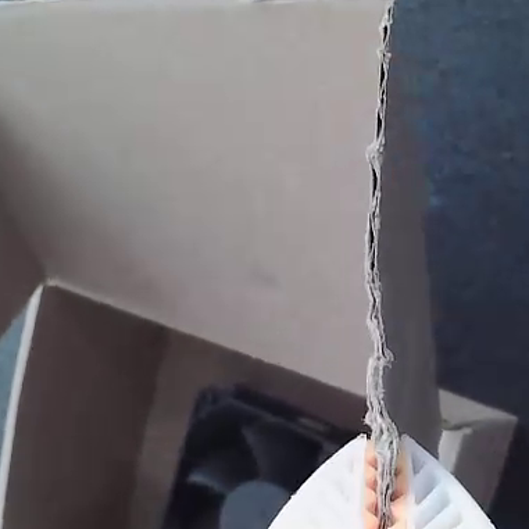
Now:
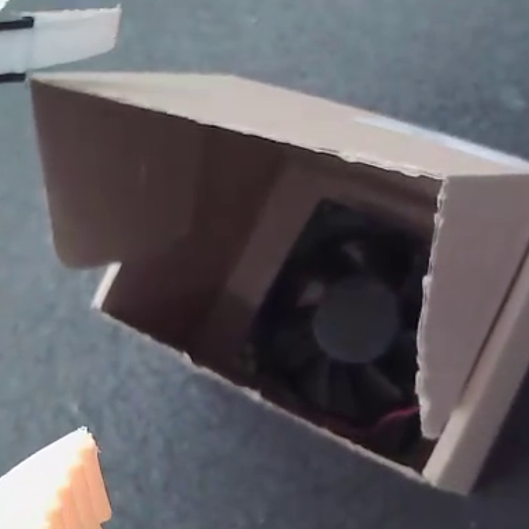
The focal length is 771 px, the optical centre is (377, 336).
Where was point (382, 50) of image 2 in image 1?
hidden
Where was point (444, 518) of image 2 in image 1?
out of view
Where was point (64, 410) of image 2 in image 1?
out of view
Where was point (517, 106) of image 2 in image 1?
[432, 205]
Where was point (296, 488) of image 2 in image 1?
out of view
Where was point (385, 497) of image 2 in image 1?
out of view
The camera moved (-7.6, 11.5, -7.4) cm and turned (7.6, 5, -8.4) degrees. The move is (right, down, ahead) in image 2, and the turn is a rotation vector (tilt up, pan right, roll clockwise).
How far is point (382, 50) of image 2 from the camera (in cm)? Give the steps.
Match in image 1: hidden, so can't triangulate
Depth ≈ 42.7 cm
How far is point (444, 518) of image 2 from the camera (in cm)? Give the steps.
Match in image 1: out of view, so can't triangulate
Depth ≈ 35.0 cm
